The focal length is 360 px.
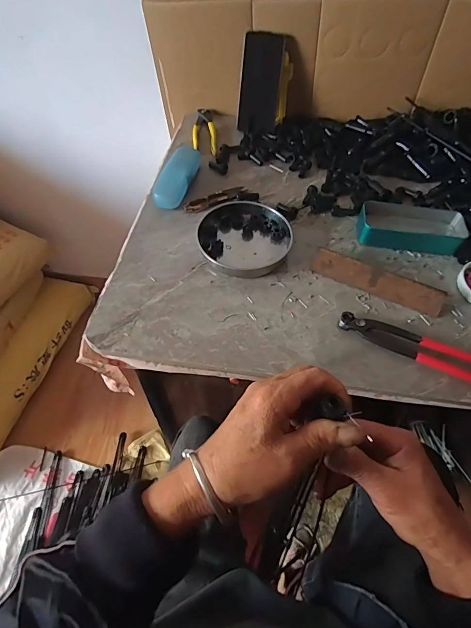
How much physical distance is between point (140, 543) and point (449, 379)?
386 millimetres

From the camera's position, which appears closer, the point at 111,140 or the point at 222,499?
the point at 222,499

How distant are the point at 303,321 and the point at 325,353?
2.12 inches

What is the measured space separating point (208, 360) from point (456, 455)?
96.8cm

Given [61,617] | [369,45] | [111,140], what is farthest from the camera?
[111,140]

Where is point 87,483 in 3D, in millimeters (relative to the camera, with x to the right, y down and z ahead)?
(-438, 503, 1065)

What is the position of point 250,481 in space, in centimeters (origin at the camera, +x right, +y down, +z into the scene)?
(1.0, 10.8, 23.2)

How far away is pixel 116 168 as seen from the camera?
3.713ft

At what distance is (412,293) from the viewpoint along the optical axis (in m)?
0.488

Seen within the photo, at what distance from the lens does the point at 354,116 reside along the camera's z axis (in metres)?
0.762

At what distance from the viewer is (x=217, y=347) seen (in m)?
0.452

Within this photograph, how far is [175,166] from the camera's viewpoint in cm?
63.4

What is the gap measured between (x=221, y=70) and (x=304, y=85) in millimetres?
173

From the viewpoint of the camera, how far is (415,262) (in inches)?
21.38

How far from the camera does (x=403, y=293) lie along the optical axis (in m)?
0.494

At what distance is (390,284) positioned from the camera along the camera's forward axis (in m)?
0.496

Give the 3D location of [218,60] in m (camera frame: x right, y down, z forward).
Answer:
(-0.034, -0.515, 0.729)

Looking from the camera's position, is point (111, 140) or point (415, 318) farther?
point (111, 140)

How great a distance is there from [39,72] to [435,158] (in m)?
1.001

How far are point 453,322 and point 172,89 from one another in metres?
0.719

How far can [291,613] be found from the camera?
0.426 metres

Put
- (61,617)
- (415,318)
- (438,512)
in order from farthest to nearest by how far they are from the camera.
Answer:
(415,318)
(438,512)
(61,617)

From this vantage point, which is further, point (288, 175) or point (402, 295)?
point (288, 175)
